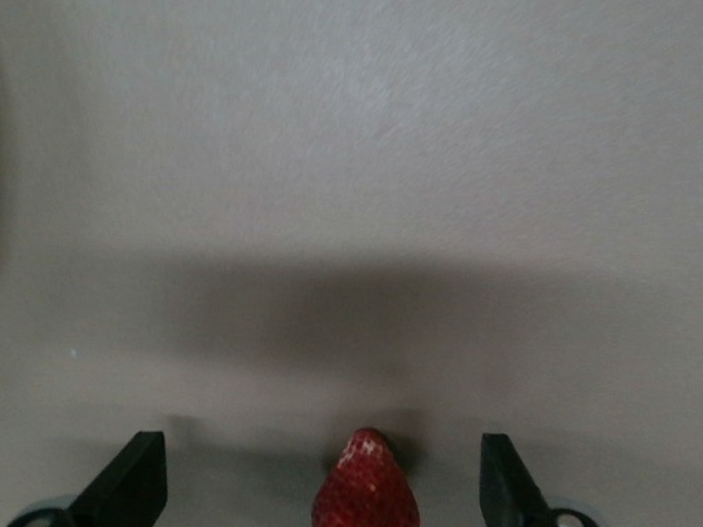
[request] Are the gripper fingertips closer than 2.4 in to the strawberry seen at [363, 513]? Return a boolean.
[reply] true
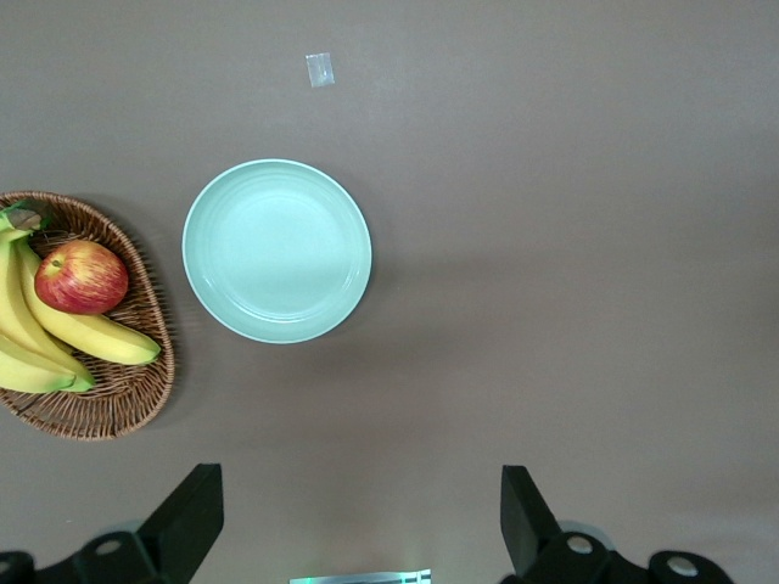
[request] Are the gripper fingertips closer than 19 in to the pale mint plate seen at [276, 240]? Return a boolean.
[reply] true
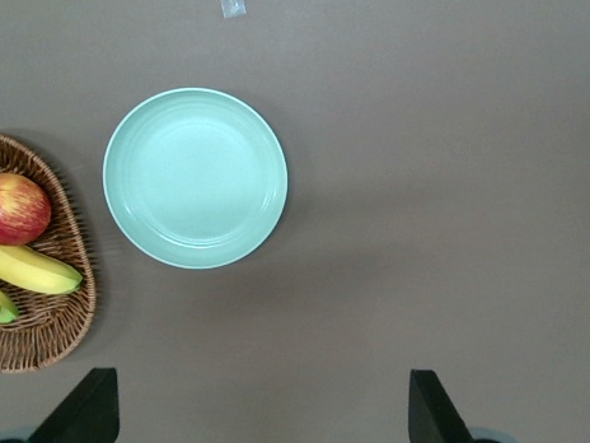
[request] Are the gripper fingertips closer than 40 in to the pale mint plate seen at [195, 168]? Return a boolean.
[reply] true
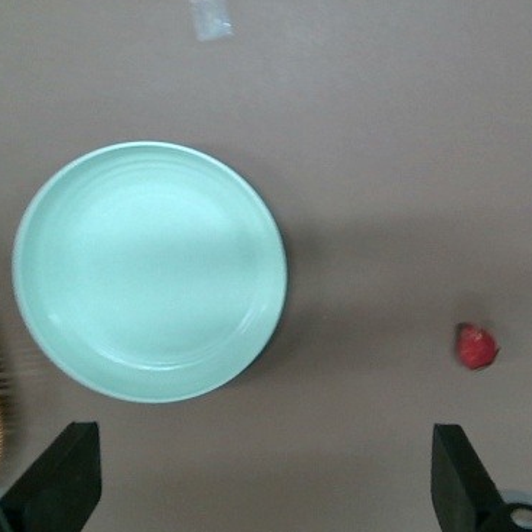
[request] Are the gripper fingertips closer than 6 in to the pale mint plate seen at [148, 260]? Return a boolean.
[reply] false
